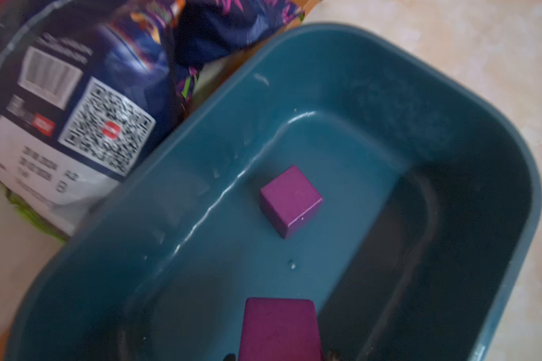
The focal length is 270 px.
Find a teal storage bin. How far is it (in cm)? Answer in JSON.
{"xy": [473, 168], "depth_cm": 15.7}
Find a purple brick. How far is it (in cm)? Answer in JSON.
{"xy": [280, 343], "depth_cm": 8.6}
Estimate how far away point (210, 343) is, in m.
0.161
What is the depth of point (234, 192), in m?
0.188
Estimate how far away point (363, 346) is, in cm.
16.5
